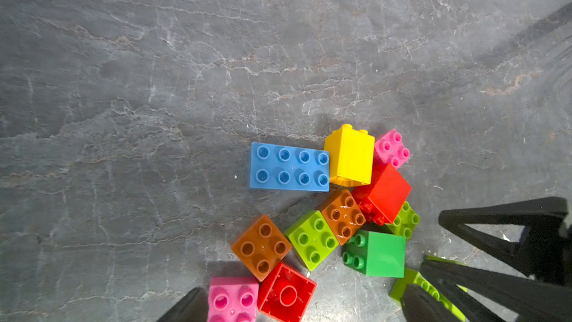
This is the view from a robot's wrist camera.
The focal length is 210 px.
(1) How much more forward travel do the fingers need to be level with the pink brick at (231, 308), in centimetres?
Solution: 2.6 centimetres forward.
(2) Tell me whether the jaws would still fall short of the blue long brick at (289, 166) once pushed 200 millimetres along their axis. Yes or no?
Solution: no
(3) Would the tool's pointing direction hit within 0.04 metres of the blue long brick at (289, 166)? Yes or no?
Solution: yes
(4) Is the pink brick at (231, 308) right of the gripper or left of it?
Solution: Left, as far as I can tell.
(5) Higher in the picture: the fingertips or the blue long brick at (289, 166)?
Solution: The blue long brick at (289, 166) is higher in the picture.
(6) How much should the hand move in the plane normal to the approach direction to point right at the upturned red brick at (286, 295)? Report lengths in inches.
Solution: You'd move 0.5 inches left and 2.0 inches down.
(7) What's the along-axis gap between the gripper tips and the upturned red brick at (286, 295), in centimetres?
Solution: That'd be 3.8 centimetres.
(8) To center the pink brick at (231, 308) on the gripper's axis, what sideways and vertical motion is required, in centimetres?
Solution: To line the gripper up with the pink brick at (231, 308) in its own frame, it should move 4.7 centimetres left and 4.5 centimetres down.
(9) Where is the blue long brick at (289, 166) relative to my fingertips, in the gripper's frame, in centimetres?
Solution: You'd move 1.0 centimetres left, 2.2 centimetres up and 8.7 centimetres forward.
